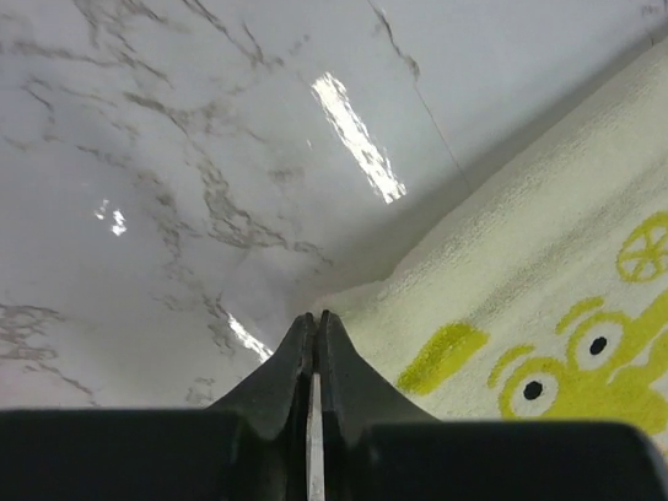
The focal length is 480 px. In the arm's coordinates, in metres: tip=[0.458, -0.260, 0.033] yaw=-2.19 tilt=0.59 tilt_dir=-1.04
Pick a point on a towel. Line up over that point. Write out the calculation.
Towel: at (560, 247)
Spot straight below the gripper: (301, 296)
Gap right in the image ≈ 0.101 m
Gap up in the image ≈ 0.010 m
Image right, in the arm's axes = (cos(yaw), sin(yaw)) = (cos(-2.19), sin(-2.19)) = (-0.580, -0.814)
Image up, in the arm's axes = (-sin(yaw), cos(yaw)) = (0.814, -0.580)
Move = gap right × image right + gap up × image up = 0.101 × (-0.580, -0.814) + 0.010 × (0.814, -0.580) = (-0.050, -0.088) m
New position = tip + move = (0.458, -0.260) + (-0.050, -0.088) = (0.408, -0.348) m
Length of the move = √((-0.050)² + (-0.088)²) = 0.101 m
Already lined up (within 0.02 m)? 0.101 ≥ 0.02, so no
